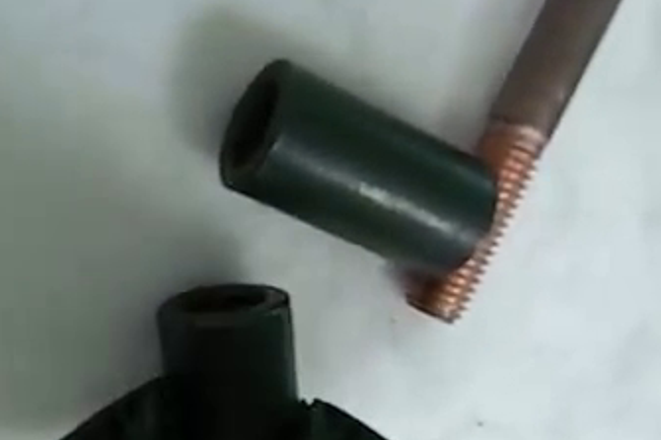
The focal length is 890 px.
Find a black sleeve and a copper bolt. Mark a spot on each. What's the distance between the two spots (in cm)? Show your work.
Black sleeve: pixel (233, 407), depth ≈ 12.1 cm
Copper bolt: pixel (585, 22), depth ≈ 13.7 cm
Offset in the image plane ≈ 7.9 cm
Depth offset = 13.7 − 12.1 = 1.6 cm
Total distance = √(offset in the image plane² + depth offset²) = √(7.9² + 1.6²) = 8.1 cm
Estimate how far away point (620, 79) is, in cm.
15.2
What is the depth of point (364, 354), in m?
0.142
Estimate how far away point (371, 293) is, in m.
0.141
